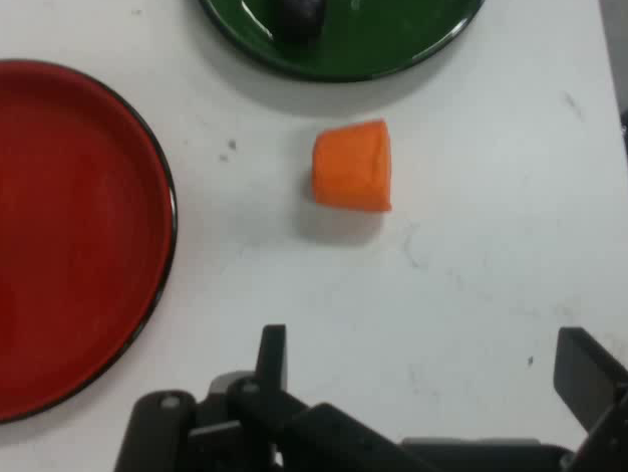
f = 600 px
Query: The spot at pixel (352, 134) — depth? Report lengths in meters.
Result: 0.383 meters or so.
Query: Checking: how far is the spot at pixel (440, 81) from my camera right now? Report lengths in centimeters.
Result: 44.0 centimeters, roughly.
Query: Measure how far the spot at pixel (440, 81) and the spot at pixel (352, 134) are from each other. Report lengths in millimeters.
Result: The distance is about 100 millimeters.
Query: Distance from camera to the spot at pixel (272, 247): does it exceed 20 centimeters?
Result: yes
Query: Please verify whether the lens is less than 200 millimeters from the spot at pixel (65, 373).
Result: no
